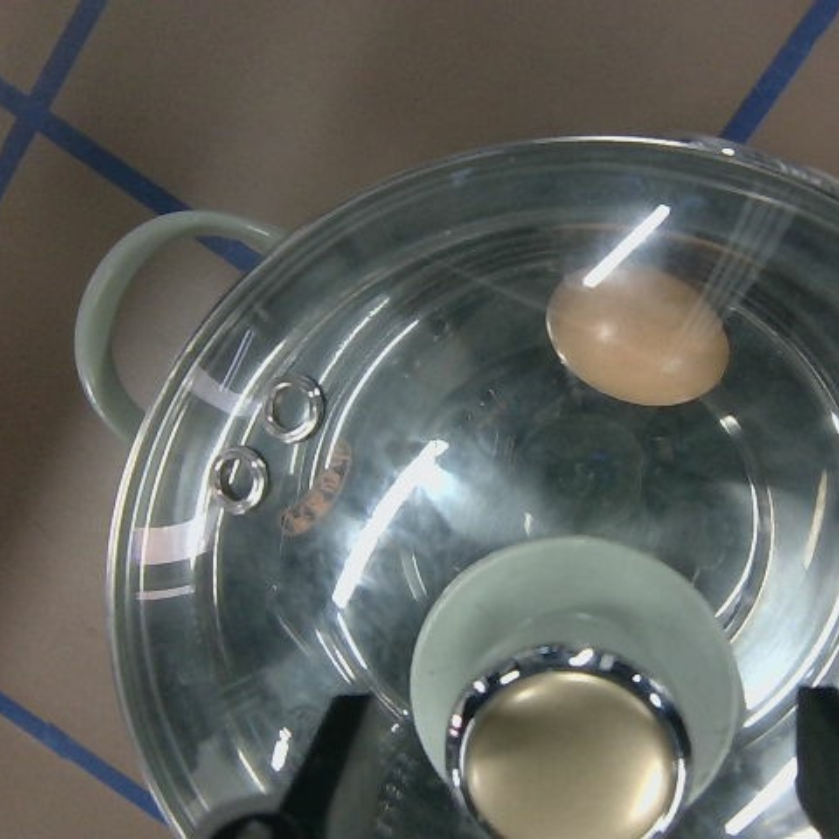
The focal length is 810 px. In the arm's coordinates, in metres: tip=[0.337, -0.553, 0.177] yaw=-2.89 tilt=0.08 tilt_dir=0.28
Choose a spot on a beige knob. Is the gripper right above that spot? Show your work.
Beige knob: pixel (570, 759)
Where the gripper would land: (582, 718)
Offset right in the image ≈ -0.002 m
Offset up in the image ≈ 0.004 m
Image right, in the arm's axes = (cos(yaw), sin(yaw)) = (cos(-2.89), sin(-2.89)) = (-0.969, -0.249)
Image up, in the arm's axes = (-sin(yaw), cos(yaw)) = (0.249, -0.969)
Move = offset right * image right + offset up * image up = -0.002 * (-0.969, -0.249) + 0.004 * (0.249, -0.969) = (0.003, -0.003) m
Goal = tip + move = (0.337, -0.553) + (0.003, -0.003) = (0.340, -0.556) m
Distance to move = sqrt(0.003^2 + (-0.003)^2) = 0.004 m
Lined up (within 0.02 m)? 0.004 < 0.02, so yes
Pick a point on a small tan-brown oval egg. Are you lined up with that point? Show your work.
Small tan-brown oval egg: pixel (635, 332)
Where the gripper would land: (582, 718)
Offset right in the image ≈ 0.013 m
Offset up in the image ≈ 0.076 m
Image right, in the arm's axes = (cos(yaw), sin(yaw)) = (cos(-2.89), sin(-2.89)) = (-0.969, -0.249)
Image up, in the arm's axes = (-sin(yaw), cos(yaw)) = (0.249, -0.969)
Move = offset right * image right + offset up * image up = 0.013 * (-0.969, -0.249) + 0.076 * (0.249, -0.969) = (0.006, -0.077) m
Goal = tip + move = (0.337, -0.553) + (0.006, -0.077) = (0.343, -0.630) m
Distance to move = sqrt(0.006^2 + (-0.077)^2) = 0.077 m
Lined up (within 0.02 m)? 0.077 >= 0.02, so no
